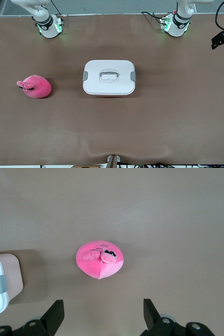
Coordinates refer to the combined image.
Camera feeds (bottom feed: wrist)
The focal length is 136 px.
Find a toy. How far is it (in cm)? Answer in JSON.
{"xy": [99, 260], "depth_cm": 47.2}
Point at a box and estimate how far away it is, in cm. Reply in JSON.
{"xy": [9, 276], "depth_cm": 52.6}
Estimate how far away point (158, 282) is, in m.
0.642
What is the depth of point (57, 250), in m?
0.619
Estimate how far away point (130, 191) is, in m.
0.585
